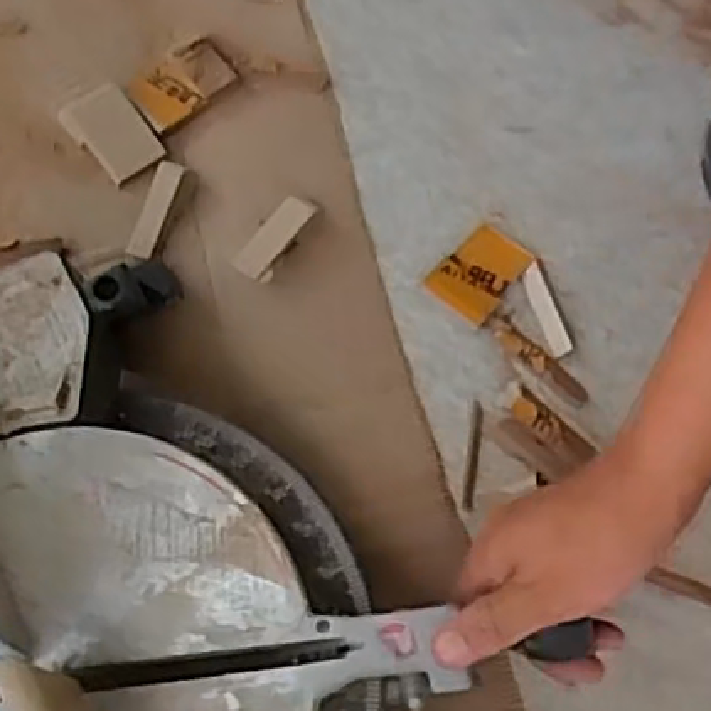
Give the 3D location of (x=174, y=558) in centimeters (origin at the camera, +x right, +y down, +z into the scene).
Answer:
(-9.1, 10.2, 51.4)

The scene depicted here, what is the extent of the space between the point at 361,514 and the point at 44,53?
0.396 metres

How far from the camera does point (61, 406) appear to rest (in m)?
0.545

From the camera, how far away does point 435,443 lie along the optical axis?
2.018 feet

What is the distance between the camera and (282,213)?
25.62 inches

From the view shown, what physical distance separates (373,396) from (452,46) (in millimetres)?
265

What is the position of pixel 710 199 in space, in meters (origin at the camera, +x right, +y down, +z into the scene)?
(0.227, -0.100, 0.646)

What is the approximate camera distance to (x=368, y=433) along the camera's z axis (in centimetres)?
61.5

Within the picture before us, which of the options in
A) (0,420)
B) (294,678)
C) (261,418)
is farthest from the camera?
(261,418)

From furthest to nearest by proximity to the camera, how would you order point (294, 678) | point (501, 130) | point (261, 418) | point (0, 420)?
point (501, 130) → point (261, 418) → point (0, 420) → point (294, 678)

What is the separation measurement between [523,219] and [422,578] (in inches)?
9.47

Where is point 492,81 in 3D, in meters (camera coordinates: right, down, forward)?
(0.096, -0.191, 0.703)

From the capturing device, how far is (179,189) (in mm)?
672

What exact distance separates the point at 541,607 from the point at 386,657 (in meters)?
0.083

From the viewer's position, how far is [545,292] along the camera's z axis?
0.641 metres

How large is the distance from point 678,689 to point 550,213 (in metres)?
0.300

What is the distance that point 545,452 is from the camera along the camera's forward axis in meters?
0.598

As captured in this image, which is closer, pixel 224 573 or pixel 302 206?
pixel 224 573

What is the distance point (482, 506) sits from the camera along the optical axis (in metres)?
0.595

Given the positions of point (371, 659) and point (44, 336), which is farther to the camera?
point (44, 336)

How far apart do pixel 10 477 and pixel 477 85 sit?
1.320 feet

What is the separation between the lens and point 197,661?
0.496 metres

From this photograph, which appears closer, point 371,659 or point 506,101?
point 371,659
